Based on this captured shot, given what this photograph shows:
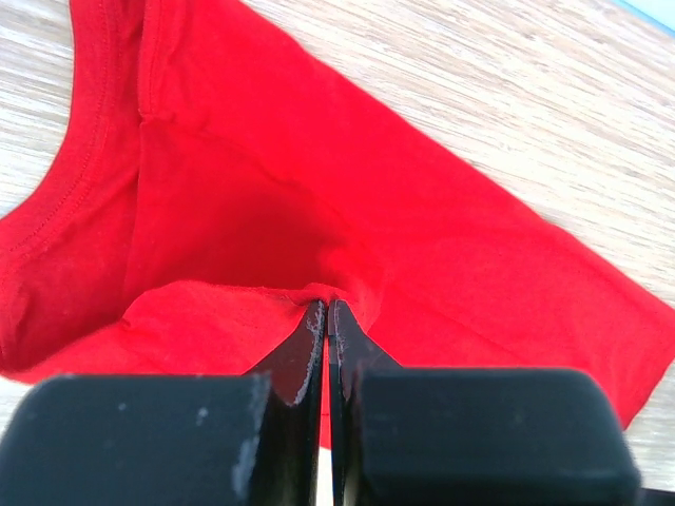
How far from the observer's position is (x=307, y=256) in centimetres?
30.2

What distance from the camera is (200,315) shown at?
0.889 ft

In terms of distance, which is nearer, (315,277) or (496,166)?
(315,277)

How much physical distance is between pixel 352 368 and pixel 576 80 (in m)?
0.368

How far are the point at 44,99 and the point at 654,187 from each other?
1.658ft

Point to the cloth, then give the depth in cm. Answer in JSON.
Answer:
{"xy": [315, 210], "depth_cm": 30.0}

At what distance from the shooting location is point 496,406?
3.3cm

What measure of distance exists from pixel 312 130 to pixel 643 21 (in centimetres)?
30.8

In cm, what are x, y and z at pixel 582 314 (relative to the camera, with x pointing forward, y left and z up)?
(40.5, -24.1, -5.9)

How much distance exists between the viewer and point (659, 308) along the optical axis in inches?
17.09

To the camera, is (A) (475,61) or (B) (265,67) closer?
(B) (265,67)

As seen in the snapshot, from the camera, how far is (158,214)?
26.7 centimetres

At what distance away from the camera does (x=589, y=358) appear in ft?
1.375

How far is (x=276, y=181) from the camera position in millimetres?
286

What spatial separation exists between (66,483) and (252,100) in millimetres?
267

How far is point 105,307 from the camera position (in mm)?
272

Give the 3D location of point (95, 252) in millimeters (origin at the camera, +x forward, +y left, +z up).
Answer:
(264, 156, 2)

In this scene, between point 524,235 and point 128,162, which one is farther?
point 524,235
